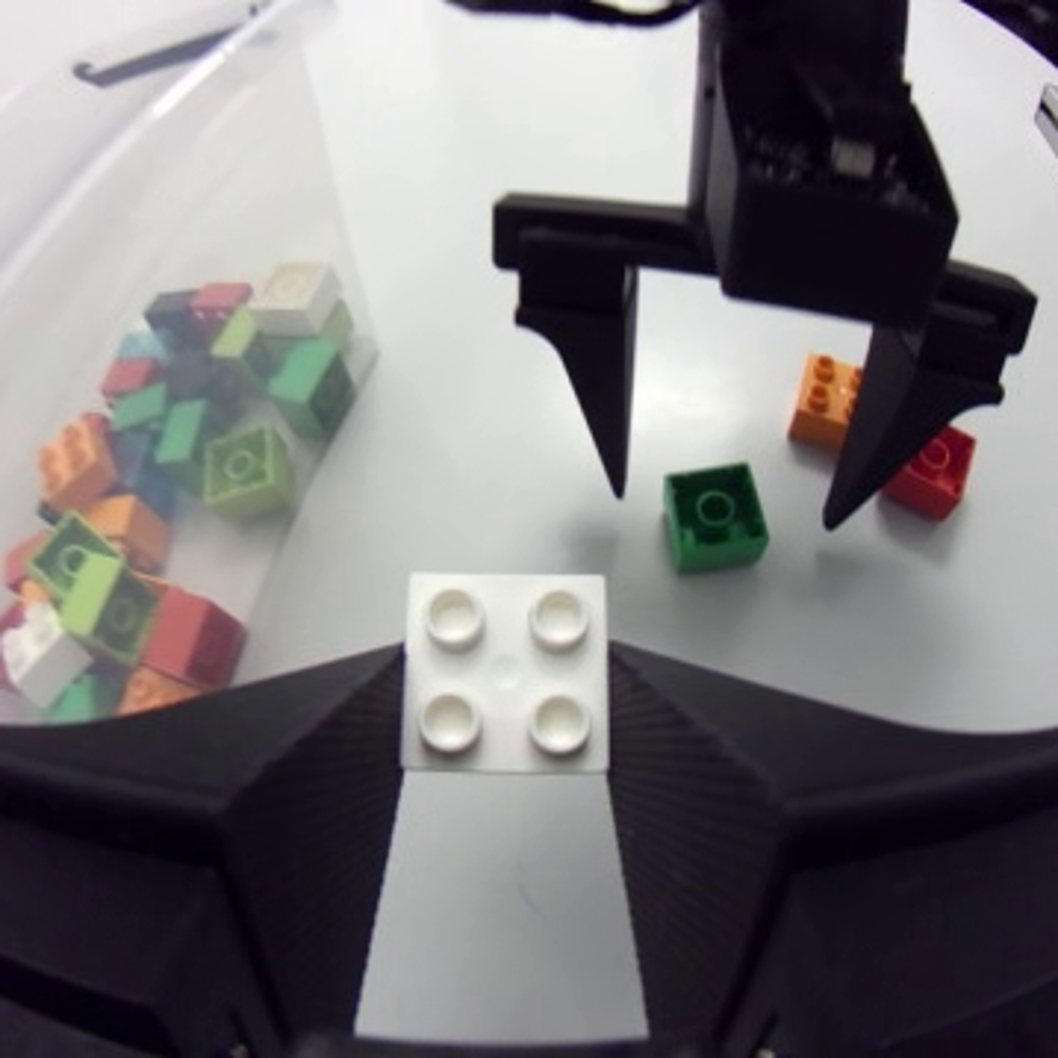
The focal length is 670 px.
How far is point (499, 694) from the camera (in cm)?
10.1
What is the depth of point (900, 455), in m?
0.179
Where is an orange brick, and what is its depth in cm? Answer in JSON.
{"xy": [829, 381], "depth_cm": 24.3}
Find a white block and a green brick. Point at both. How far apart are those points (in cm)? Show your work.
White block: at (508, 632), depth ≈ 10.4 cm
Green brick: at (711, 499), depth ≈ 22.7 cm
Difference in the image plane ≈ 7.5 cm
Depth difference = 22.7 - 10.4 = 12.3 cm
Total distance = √(difference in the image plane² + depth difference²) = √(7.5² + 12.3²) = 14.4 cm
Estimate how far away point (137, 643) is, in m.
0.185
